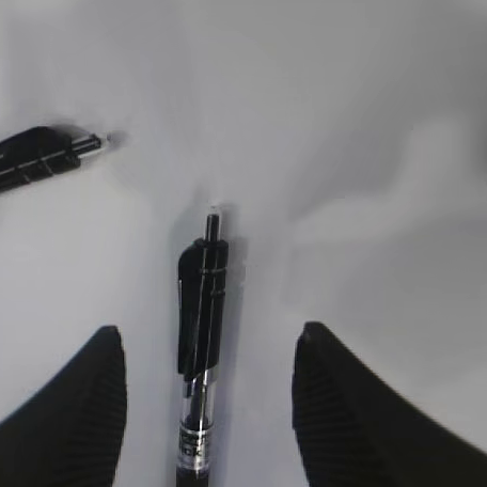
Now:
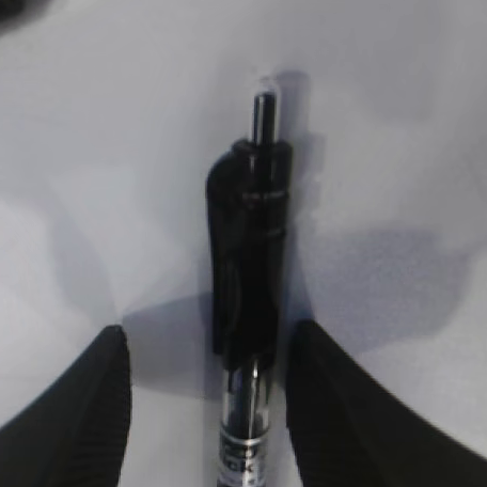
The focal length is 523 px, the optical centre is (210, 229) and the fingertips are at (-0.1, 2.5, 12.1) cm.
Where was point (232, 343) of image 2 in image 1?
[189, 365]
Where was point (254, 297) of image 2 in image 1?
[204, 331]
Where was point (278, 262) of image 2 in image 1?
[219, 310]
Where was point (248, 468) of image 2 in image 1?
[198, 453]
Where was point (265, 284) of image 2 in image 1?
[211, 323]
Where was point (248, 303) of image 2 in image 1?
[200, 335]
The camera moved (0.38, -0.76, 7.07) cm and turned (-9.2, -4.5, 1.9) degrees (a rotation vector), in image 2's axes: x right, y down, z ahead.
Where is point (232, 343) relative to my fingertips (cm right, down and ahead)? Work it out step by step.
Same point in image 1: (189, 365)
Lens distortion: small
Corrected for the turn = (189, 365) rotated by (9.2, 4.5, -1.9) degrees = (233, 278)
Shift in y = 278 - 343 = -65 px
Pixels from centre = 278 - 229 = 49 px
Depth = (focal length · move down - pixels from centre · move ahead) / shift = (523 · (-0.76) - 49 · 7.07) / (-65) = (-397.48 - 346.43) / (-65) = -743.91 / (-65) = 11.4 cm
Right of the camera = (x - centre x) · depth / focal length = (232 - 210) · 11.4 / 523 = 0.5 cm
Down from the camera = (y - centre y) · depth / focal length = (343 - 229) · 11.4 / 523 = 2.5 cm
Offset = (right, down, depth) - fingertips = (0.5, 2.5, 11.4) - (-0.1, 2.5, 12.1) = (0.6, 0.0, -0.7) cm
Would the fingertips close on that exact spot? yes
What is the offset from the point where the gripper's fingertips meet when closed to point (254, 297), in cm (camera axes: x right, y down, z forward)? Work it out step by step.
Same point in image 1: (204, 331)
Lens distortion: small
Corrected for the turn = (204, 331) rotated by (9.2, 4.5, -1.9) degrees = (247, 245)
Shift in y = 245 - 297 = -52 px
Pixels from centre = 245 - 229 = 16 px
Depth = (focal length · move down - pixels from centre · move ahead) / shift = (523 · (-0.76) - 16 · 7.07) / (-52) = (-397.48 - 113.12) / (-52) = -510.6 / (-52) = 9.8 cm
Right of the camera = (x - centre x) · depth / focal length = (254 - 210) · 9.8 / 523 = 0.8 cm
Down from the camera = (y - centre y) · depth / focal length = (297 - 229) · 9.8 / 523 = 1.3 cm
Offset = (right, down, depth) - fingertips = (0.8, 1.3, 9.8) - (-0.1, 2.5, 12.1) = (0.9, -1.2, -2.3) cm
Would the fingertips close on that exact spot? no
